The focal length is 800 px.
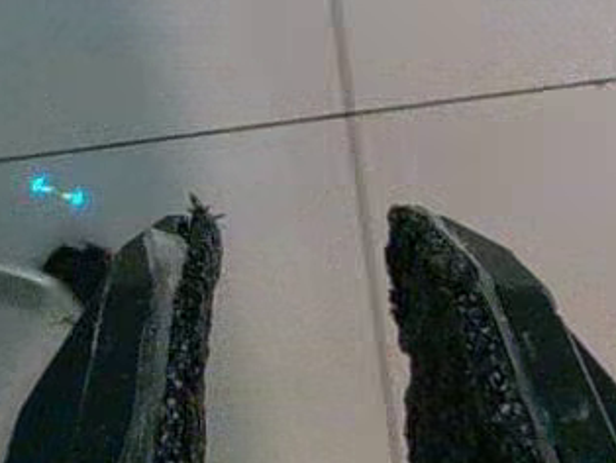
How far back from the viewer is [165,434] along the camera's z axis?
7.8 centimetres

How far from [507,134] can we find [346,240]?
0.550 feet

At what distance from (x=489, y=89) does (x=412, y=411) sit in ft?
2.026

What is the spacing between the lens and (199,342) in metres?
0.089

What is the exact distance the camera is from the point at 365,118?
68.1cm

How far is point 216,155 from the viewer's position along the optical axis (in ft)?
2.198

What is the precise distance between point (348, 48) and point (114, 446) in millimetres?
630

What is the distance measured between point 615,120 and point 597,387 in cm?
69.8

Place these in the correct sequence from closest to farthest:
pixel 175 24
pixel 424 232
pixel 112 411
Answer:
pixel 112 411 < pixel 424 232 < pixel 175 24

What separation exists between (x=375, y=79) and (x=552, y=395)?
616mm

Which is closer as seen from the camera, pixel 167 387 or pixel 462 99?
pixel 167 387

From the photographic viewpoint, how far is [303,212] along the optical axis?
685 millimetres

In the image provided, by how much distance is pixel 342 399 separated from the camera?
701 mm

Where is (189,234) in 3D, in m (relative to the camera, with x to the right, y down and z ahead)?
(-0.015, 0.000, 0.097)

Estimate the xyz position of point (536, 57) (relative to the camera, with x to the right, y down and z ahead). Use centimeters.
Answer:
(19.8, -15.2, 70.5)

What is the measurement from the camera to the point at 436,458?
97 mm

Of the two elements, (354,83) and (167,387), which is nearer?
(167,387)

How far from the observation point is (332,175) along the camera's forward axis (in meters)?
0.688

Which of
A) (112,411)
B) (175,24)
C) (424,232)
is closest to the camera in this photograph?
(112,411)

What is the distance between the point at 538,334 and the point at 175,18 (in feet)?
2.013

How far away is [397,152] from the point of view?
685mm

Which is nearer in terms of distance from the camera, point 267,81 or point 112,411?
point 112,411

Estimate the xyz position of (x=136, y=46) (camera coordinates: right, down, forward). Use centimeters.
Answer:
(-14.4, -15.5, 64.9)
